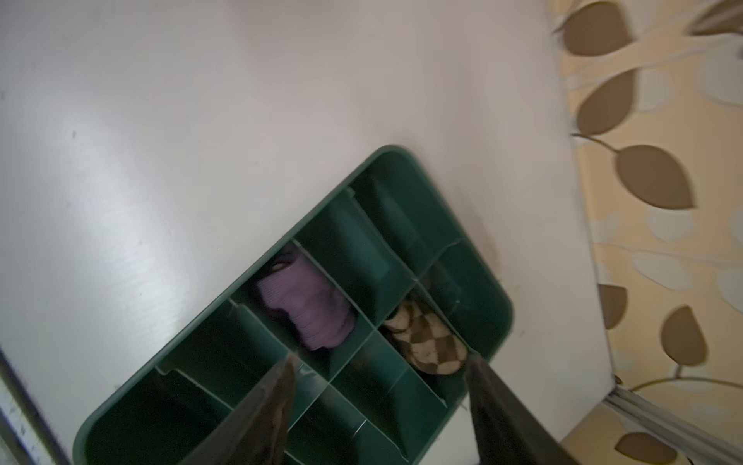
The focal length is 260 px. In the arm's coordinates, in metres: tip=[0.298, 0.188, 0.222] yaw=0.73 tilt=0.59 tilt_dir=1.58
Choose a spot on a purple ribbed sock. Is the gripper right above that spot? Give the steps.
Purple ribbed sock: at (310, 310)
Spot straight below the gripper: (309, 280)
Gap right in the picture: about 0.001 m
Gap up in the picture: about -0.026 m
Picture right, in the arm's axes = (cos(yaw), sin(yaw)) = (cos(0.73), sin(0.73)) = (0.745, 0.667)
Picture up, in the arm's axes = (-sin(yaw), cos(yaw)) = (-0.667, 0.745)
Move = gap right * picture right + gap up * picture up = 0.001 * (0.745, 0.667) + (-0.026) * (-0.667, 0.745) = (0.018, -0.019) m
New position = tip + move = (0.298, 0.188) + (0.018, -0.019) = (0.316, 0.169) m
Distance to move = sqrt(0.018^2 + (-0.019)^2) = 0.026 m
Lined up (within 0.02 m)? 0.026 >= 0.02, so no
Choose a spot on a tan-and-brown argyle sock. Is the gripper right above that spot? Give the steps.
Tan-and-brown argyle sock: at (430, 338)
Spot straight below the gripper: (309, 280)
Gap right in the picture: about 0.121 m
Gap up in the picture: about -0.068 m
Picture right, in the arm's axes = (cos(yaw), sin(yaw)) = (cos(0.73), sin(0.73)) = (0.745, 0.667)
Picture up, in the arm's axes = (-sin(yaw), cos(yaw)) = (-0.667, 0.745)
Move = gap right * picture right + gap up * picture up = 0.121 * (0.745, 0.667) + (-0.068) * (-0.667, 0.745) = (0.136, 0.030) m
New position = tip + move = (0.298, 0.188) + (0.136, 0.030) = (0.434, 0.218) m
Distance to move = sqrt(0.136^2 + 0.030^2) = 0.139 m
Lined up (within 0.02 m)? 0.139 >= 0.02, so no
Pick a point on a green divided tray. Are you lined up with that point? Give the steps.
Green divided tray: at (362, 258)
Spot straight below the gripper: (309, 280)
Gap right in the picture: about 0.071 m
Gap up in the picture: about 0.006 m
Picture right, in the arm's axes = (cos(yaw), sin(yaw)) = (cos(0.73), sin(0.73)) = (0.745, 0.667)
Picture up, in the arm's axes = (-sin(yaw), cos(yaw)) = (-0.667, 0.745)
Move = gap right * picture right + gap up * picture up = 0.071 * (0.745, 0.667) + 0.006 * (-0.667, 0.745) = (0.049, 0.052) m
New position = tip + move = (0.298, 0.188) + (0.049, 0.052) = (0.347, 0.240) m
Distance to move = sqrt(0.049^2 + 0.052^2) = 0.071 m
Lined up (within 0.02 m)? 0.071 >= 0.02, so no
